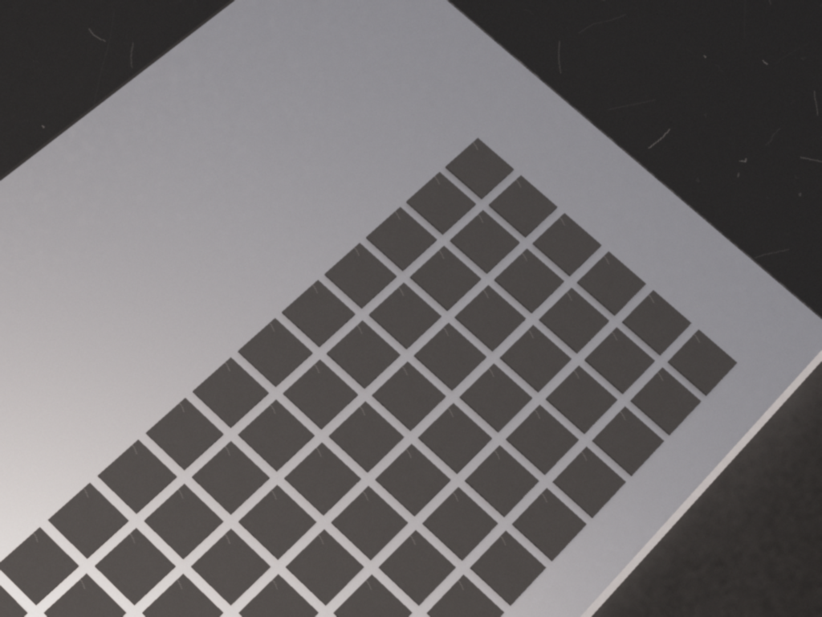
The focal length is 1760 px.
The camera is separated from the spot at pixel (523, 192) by 56.9 centimetres.
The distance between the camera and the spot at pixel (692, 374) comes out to 54.9 centimetres.
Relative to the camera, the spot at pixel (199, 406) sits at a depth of 52.0 centimetres.
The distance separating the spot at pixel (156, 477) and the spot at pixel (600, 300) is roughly 15.1 centimetres.
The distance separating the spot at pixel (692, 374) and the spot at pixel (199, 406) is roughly 15.4 centimetres.
